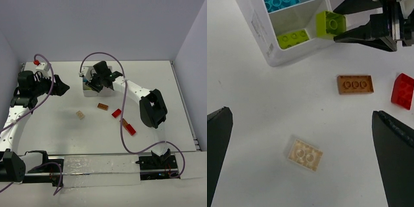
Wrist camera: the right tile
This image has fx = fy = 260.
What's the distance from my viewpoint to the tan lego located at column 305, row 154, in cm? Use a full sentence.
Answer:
The tan lego located at column 305, row 154 appears at a camera distance of 37.7cm.
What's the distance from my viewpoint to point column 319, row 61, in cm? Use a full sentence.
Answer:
Point column 319, row 61 appears at a camera distance of 43.9cm.
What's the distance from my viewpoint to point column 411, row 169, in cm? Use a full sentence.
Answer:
Point column 411, row 169 appears at a camera distance of 9.5cm.
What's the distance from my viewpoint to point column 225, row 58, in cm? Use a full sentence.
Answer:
Point column 225, row 58 appears at a camera distance of 38.3cm.
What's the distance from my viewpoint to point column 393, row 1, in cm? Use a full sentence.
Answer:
Point column 393, row 1 appears at a camera distance of 21.8cm.
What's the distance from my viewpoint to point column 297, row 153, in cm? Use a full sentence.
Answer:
Point column 297, row 153 appears at a camera distance of 37.3cm.
